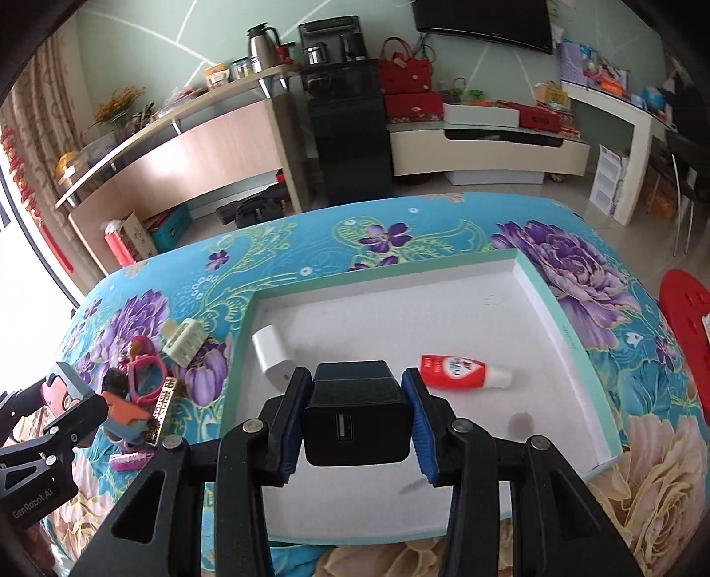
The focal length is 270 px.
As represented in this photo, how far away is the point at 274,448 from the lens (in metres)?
0.068

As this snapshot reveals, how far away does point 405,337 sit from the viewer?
23.9cm

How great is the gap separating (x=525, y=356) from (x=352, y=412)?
0.187 metres

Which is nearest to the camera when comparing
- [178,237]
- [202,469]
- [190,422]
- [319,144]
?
[202,469]

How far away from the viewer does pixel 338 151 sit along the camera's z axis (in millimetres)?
1085

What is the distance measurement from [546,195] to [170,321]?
1745 millimetres

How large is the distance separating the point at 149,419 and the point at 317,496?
187 mm

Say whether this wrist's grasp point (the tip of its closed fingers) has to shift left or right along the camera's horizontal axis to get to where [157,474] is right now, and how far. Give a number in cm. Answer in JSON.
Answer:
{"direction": "left", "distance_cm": 5.5}

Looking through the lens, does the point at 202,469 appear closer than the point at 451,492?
Yes

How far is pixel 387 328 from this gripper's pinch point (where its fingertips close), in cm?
12.6

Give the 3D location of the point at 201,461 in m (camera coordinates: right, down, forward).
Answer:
(-0.045, 0.046, 0.062)

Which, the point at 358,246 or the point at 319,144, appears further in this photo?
the point at 319,144

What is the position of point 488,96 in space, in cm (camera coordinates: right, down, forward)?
(81.2, -126.2, 112.6)

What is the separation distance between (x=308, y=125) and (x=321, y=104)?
0.390 meters

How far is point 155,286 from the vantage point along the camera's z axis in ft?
1.230

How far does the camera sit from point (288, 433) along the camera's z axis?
0.075 m

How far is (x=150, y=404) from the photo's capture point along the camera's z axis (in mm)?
215

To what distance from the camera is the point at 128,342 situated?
0.300 m

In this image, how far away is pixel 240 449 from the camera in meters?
0.064

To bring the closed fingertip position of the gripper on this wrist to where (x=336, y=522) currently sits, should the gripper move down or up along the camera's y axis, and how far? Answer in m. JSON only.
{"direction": "down", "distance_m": 0.114}

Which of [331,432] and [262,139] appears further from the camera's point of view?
[262,139]

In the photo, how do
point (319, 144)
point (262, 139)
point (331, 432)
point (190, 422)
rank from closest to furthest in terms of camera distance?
point (331, 432), point (190, 422), point (319, 144), point (262, 139)

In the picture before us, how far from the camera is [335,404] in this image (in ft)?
0.300

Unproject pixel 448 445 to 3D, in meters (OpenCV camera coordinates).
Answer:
(0.028, 0.042, 0.070)

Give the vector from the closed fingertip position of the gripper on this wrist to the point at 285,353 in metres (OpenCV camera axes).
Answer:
(-0.053, 0.000, 0.071)

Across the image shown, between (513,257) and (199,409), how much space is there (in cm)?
36.3

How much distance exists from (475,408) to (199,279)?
378mm
